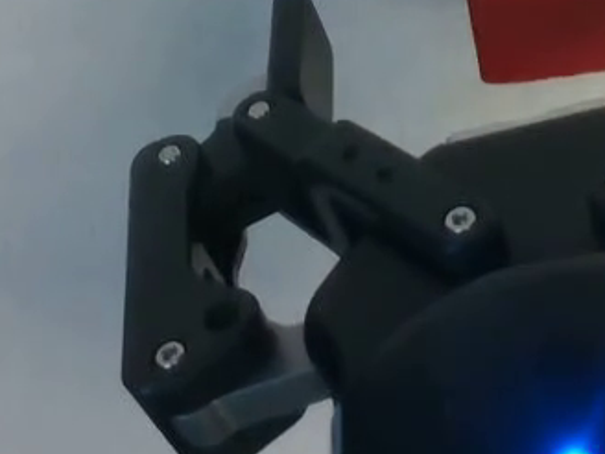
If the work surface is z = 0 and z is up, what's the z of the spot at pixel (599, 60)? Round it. approximately 5 centimetres
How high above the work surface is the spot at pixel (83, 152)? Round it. approximately 0 centimetres
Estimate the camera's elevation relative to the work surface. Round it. approximately 25 centimetres
